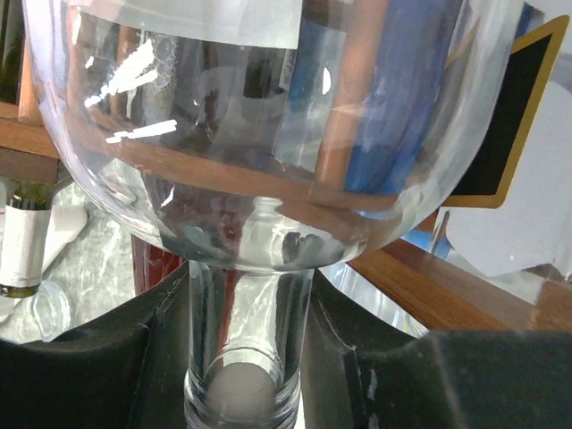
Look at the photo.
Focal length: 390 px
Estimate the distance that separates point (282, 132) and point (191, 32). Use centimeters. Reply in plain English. Straight line: 2.4 cm.
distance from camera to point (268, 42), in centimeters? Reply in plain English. It's about 7.1 cm away.
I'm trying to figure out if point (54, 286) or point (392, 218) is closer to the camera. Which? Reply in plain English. Point (392, 218) is closer to the camera.
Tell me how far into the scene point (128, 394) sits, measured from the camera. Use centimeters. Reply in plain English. About 6.2 cm from the camera.
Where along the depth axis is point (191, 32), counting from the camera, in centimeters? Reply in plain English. Around 6.7 cm.
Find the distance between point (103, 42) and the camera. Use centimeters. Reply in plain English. 6.7 cm or so.
